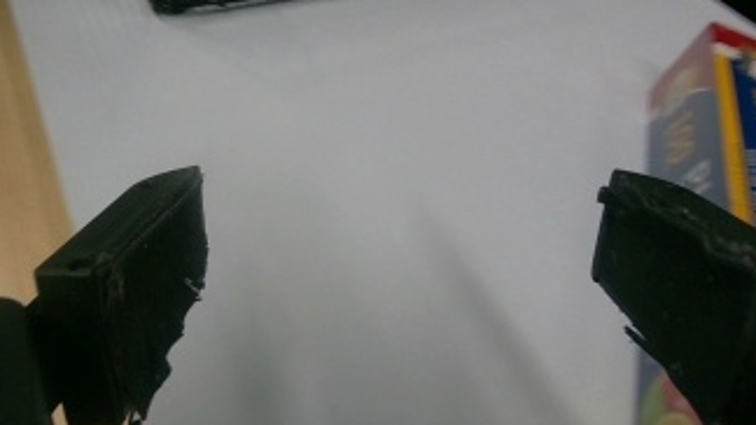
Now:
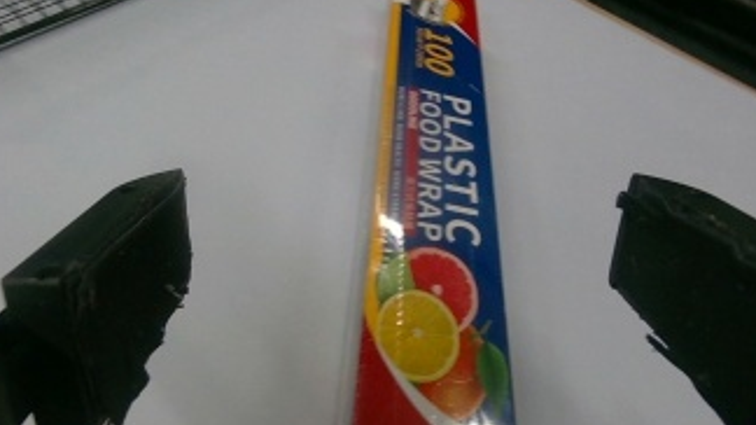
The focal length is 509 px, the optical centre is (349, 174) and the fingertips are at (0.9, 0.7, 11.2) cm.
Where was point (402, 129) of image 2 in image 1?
out of view
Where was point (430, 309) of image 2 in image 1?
out of view
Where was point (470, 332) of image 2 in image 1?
out of view
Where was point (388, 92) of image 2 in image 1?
[733, 151]
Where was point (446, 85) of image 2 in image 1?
out of view
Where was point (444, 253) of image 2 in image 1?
out of view
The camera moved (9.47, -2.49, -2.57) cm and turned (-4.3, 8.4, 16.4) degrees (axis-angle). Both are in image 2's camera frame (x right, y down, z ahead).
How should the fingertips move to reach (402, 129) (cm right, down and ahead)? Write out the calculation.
Match in image 1: out of view, so can't triangulate
Estimated depth ≈ 23.1 cm
Right of the camera = (x - centre x) · depth / focal length = (402 - 349) · 23.1 / 509 = 2.4 cm
Down from the camera = (y - centre y) · depth / focal length = (129 - 174) · 23.1 / 509 = -2.0 cm
From the fingertips = (right, down, depth) - fingertips = (2.4, -2.0, 23.1) - (0.9, 0.7, 11.2) = (1.5, -2.7, 11.9) cm
Between the fingers? no
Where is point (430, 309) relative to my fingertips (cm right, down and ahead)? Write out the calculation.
Match in image 1: out of view, so can't triangulate
Estimated depth ≈ 18.0 cm
Right of the camera = (x - centre x) · depth / focal length = (430 - 349) · 18.0 / 509 = 2.9 cm
Down from the camera = (y - centre y) · depth / focal length = (309 - 174) · 18.0 / 509 = 4.8 cm
From the fingertips = (right, down, depth) - fingertips = (2.9, 4.8, 18.0) - (0.9, 0.7, 11.2) = (2.0, 4.1, 6.8) cm
Between the fingers? no
